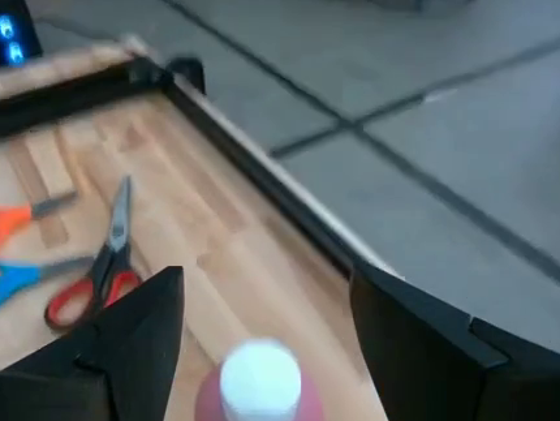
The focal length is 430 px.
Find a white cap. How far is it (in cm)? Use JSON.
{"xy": [259, 369], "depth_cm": 14.3}
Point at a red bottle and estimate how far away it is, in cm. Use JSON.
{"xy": [257, 402], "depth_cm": 13.6}
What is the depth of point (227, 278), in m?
0.368
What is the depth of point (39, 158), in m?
0.488
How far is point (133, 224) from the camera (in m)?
0.413
